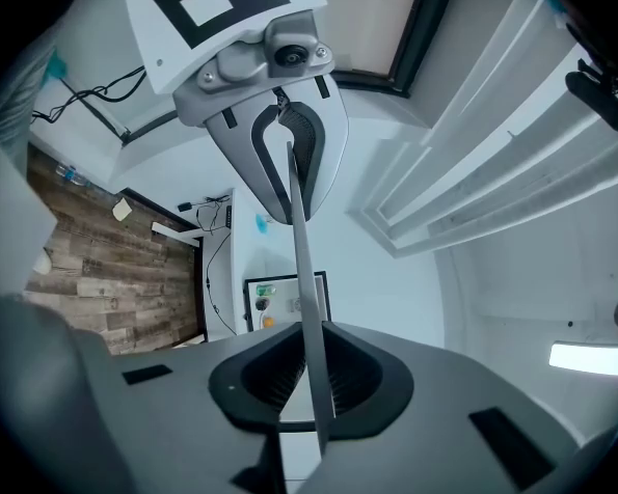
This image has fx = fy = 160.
[request] Based on this photo, what's the distance between the point at [423, 328] and the point at [379, 250], in m?
[reply] 0.93
[request] How far away does the point at [263, 258] sit from the point where this was shot, in m?
[reply] 1.34
[request] Compute the depth of the point at [175, 241] in camera coordinates. Use m.
[reply] 1.18
[request] How far into the scene is the point at [383, 258], counting from the camera, in m?
[reply] 1.43
